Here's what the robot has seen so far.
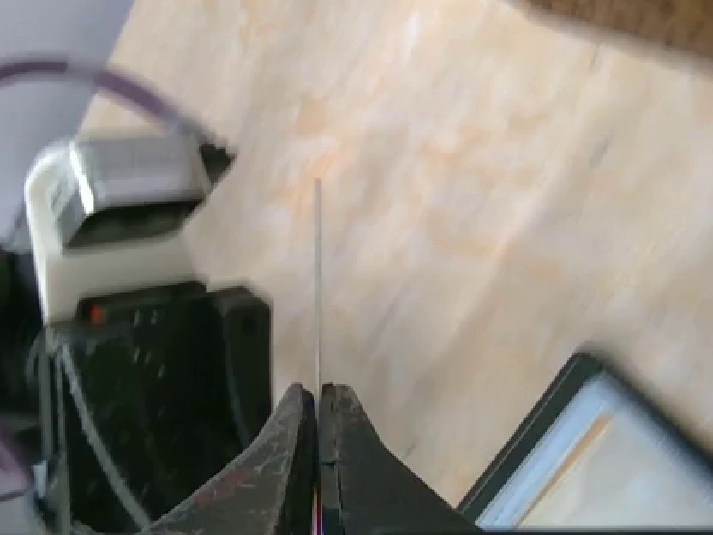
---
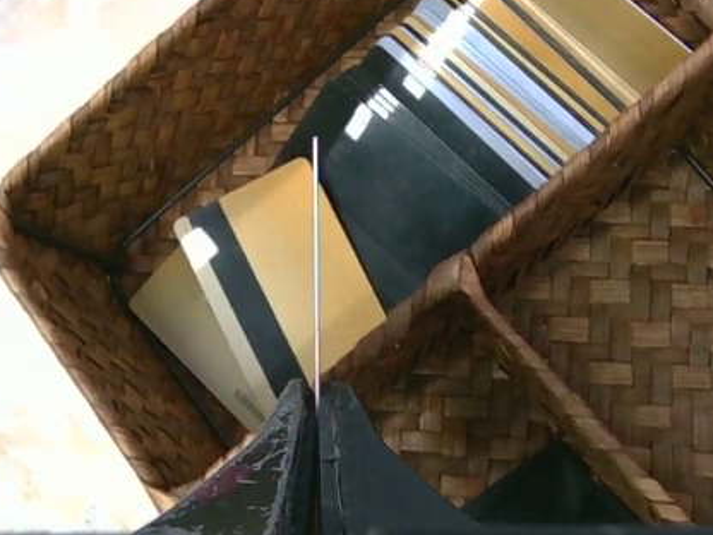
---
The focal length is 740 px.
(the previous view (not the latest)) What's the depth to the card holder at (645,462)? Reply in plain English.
Close to 23.2 centimetres.
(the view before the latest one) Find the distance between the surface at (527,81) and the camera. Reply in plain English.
Approximately 31.4 centimetres.
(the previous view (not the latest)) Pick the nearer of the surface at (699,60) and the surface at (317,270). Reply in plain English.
The surface at (699,60) is in front.
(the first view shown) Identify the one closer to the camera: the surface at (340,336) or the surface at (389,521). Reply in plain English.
Going with the surface at (389,521).
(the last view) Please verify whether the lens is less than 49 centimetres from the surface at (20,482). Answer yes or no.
yes
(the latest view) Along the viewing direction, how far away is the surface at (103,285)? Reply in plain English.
It's 26.3 centimetres away.
